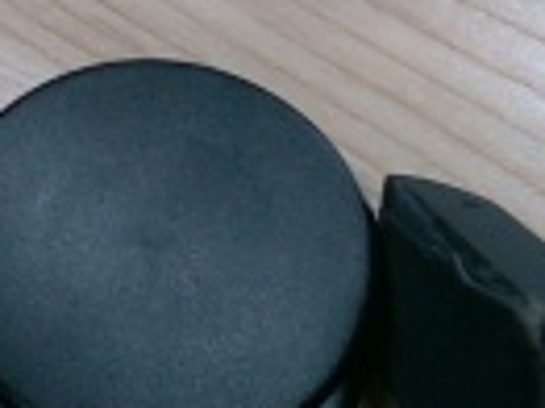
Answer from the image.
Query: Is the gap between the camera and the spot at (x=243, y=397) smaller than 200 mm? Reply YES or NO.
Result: YES.
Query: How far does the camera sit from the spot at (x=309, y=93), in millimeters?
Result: 132 mm.
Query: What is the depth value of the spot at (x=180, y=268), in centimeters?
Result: 8.6 cm.
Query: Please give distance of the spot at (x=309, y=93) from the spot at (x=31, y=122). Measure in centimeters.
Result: 5.1 cm.
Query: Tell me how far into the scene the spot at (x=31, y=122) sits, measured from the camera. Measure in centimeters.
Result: 9.0 cm.
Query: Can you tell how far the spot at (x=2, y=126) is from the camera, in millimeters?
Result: 90 mm.
